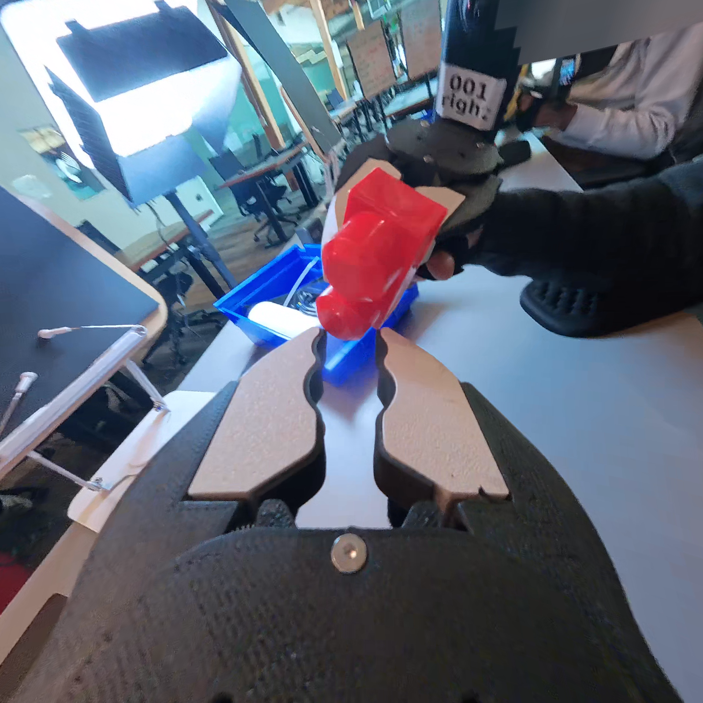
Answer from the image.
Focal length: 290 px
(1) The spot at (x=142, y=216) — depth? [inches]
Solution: 182.1 inches
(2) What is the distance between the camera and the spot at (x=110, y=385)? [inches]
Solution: 79.5 inches
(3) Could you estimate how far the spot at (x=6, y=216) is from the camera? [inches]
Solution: 14.1 inches
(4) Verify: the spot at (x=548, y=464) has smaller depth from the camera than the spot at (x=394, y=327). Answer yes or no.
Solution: yes
